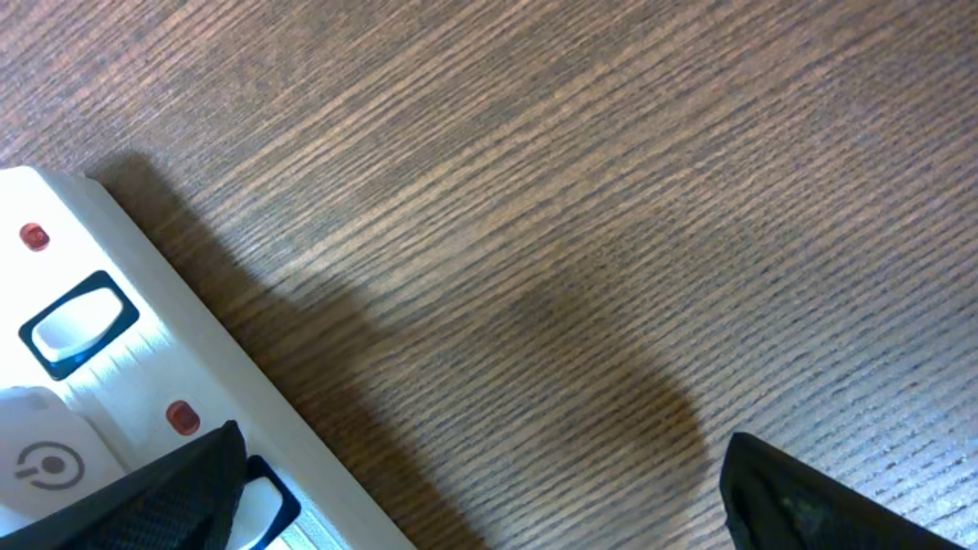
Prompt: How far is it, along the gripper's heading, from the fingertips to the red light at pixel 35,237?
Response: 1.1in

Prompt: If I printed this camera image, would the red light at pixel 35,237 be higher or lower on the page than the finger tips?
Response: Higher

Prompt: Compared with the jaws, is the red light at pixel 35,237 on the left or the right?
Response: Left

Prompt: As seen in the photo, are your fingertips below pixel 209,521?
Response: No

